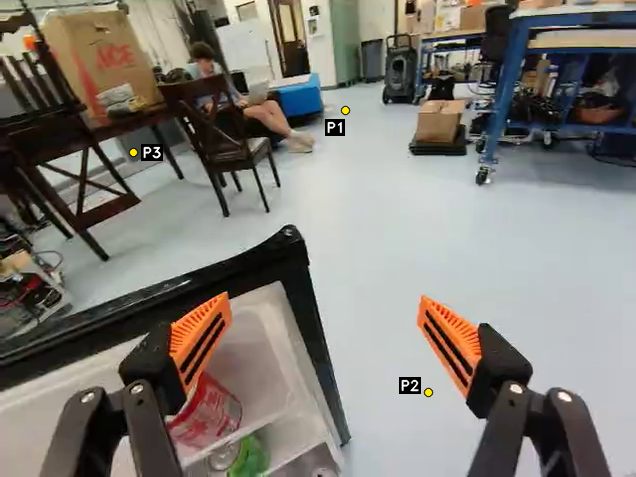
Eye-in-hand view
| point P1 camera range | 13.9 ft |
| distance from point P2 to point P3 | 12.8 ft |
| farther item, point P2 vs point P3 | Point P3 |
